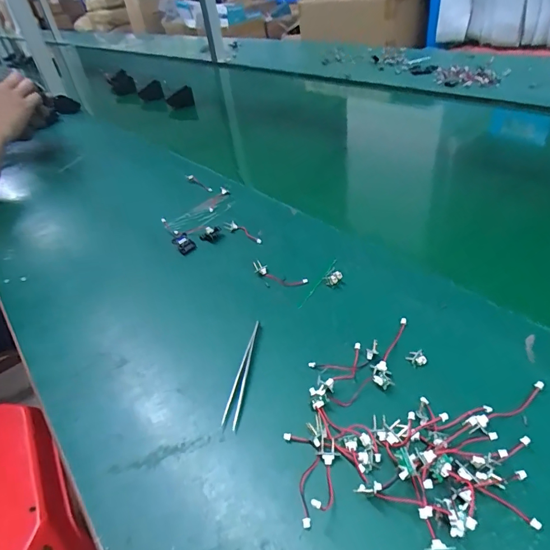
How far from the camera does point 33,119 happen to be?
967 mm

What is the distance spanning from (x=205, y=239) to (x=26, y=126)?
0.721 meters

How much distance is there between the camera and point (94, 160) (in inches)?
34.80

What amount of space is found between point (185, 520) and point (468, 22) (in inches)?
100.82

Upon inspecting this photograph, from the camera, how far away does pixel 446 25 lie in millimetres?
2104

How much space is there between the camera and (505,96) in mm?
915

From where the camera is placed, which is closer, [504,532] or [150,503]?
[504,532]

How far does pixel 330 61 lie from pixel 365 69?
147 mm

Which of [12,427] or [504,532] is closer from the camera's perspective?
[504,532]

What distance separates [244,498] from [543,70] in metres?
1.190

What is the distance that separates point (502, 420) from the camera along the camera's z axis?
0.272m

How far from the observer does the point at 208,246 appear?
1.623 feet

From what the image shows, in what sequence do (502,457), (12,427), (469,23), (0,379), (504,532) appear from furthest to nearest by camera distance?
1. (469,23)
2. (0,379)
3. (12,427)
4. (502,457)
5. (504,532)

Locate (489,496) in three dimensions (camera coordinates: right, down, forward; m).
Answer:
(0.128, 0.132, 0.237)

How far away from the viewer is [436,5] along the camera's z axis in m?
2.315

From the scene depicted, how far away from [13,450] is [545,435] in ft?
2.388

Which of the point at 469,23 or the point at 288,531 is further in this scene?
the point at 469,23

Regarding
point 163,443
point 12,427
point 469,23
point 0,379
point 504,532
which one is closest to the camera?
point 504,532

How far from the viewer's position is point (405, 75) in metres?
1.121

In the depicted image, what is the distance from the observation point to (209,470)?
274mm

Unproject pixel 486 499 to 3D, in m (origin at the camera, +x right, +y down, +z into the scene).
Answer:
(0.126, 0.134, 0.236)

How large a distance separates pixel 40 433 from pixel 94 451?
454mm

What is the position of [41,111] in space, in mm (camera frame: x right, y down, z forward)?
(-572, -400, 973)
